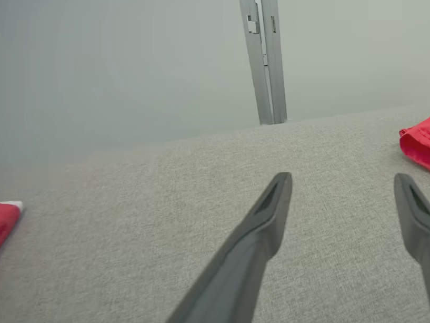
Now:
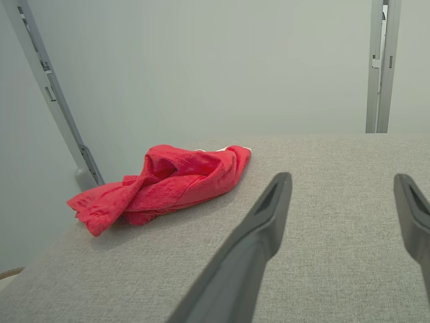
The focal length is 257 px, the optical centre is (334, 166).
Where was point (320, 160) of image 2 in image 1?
[153, 201]
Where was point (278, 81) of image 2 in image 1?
[113, 63]
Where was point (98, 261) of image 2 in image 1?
out of view
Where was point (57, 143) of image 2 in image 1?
out of view
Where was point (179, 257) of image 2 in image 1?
out of view
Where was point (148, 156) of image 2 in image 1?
out of view
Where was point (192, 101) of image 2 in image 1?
out of view
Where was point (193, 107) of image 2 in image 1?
out of view
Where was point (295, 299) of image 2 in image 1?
out of view
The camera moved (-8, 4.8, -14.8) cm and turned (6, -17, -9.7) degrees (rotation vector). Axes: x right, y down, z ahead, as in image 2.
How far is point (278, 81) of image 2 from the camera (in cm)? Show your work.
Same point in image 1: (113, 63)
Lens distortion: too large to triangulate
Depth by eye ≈ 80.7 cm
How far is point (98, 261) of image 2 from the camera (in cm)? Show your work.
Same point in image 1: out of view, so can't triangulate
Depth by eye ≈ 25.9 cm
